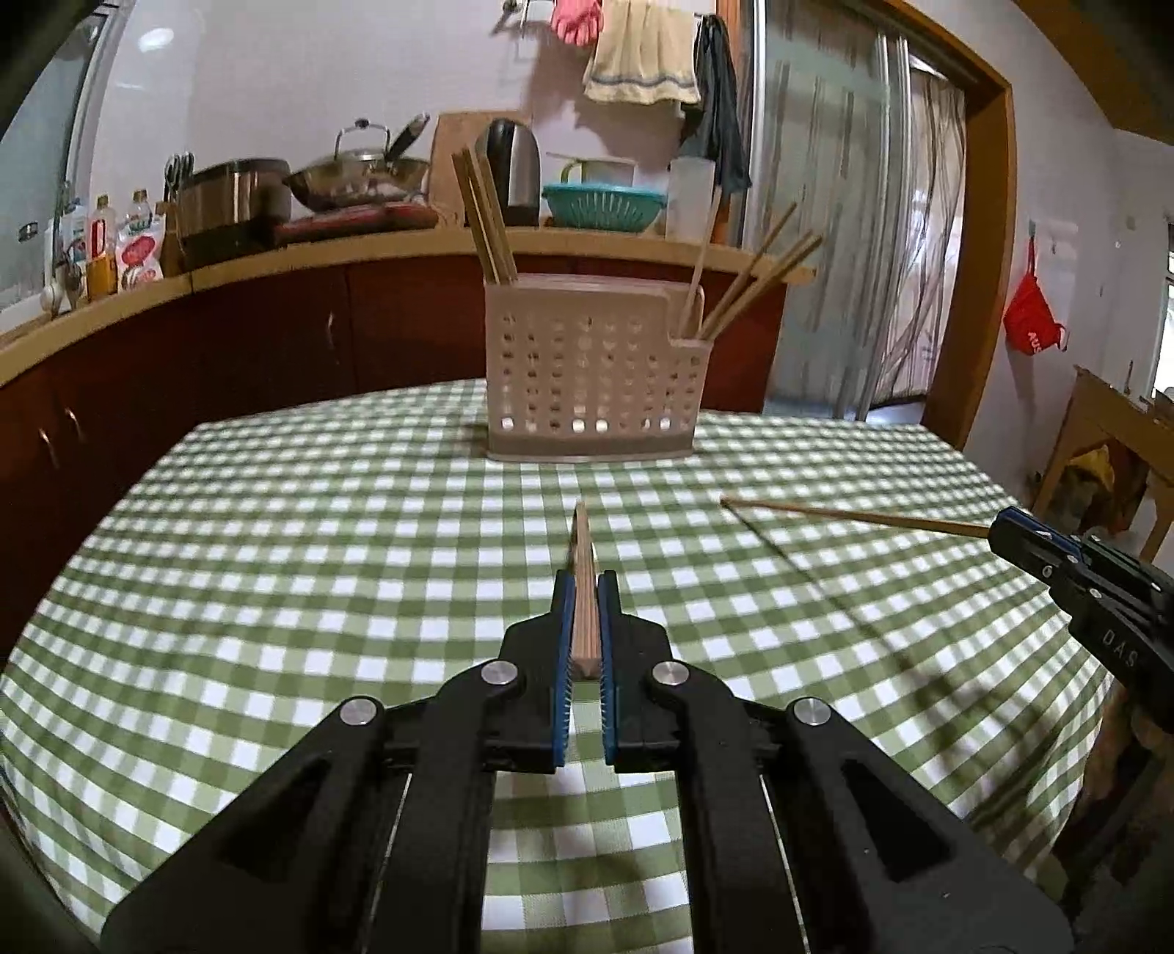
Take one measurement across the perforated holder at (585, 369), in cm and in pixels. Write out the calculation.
True span ≈ 17.6 cm
Edge pixels: (487, 368), (707, 365)
Span in pixels = √((707 − 487)² + (368 − 365)²) = 220 px
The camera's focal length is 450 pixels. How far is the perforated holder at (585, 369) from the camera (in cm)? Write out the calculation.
Distance = focal length × true span / span in pixels = 450 × 17.6 / 220 = 36.0 cm
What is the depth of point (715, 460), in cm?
39.7
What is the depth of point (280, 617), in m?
0.199
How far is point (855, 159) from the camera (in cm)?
119.5
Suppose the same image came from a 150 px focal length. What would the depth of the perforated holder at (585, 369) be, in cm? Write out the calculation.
Distance = focal length × true span / span in pixels = 150 × 17.6 / 220 = 12.0 cm
